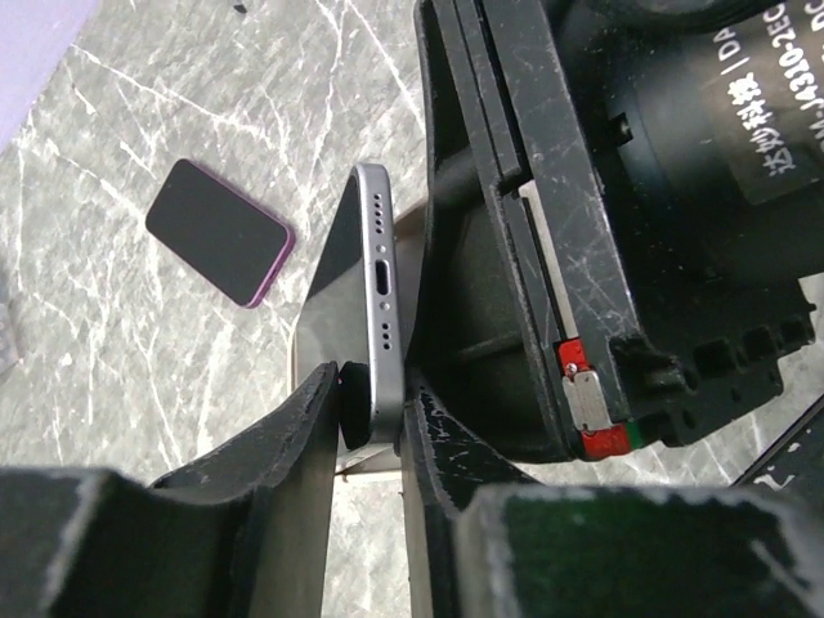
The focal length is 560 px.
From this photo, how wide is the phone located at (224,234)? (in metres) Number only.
0.071
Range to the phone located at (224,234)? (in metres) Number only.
0.438
